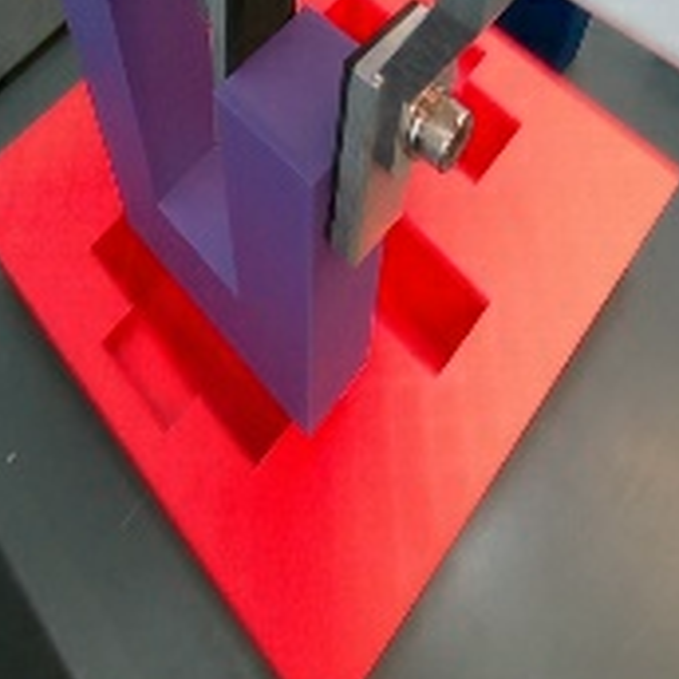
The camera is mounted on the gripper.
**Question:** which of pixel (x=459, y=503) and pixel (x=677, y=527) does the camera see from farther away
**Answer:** Pixel (x=677, y=527)

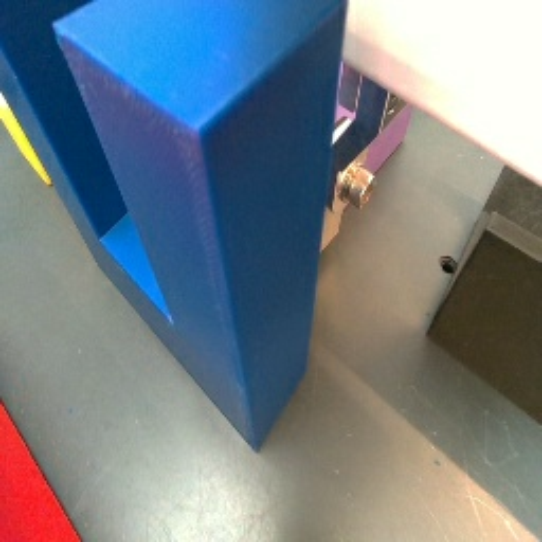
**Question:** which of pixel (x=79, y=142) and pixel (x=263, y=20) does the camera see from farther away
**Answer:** Pixel (x=79, y=142)

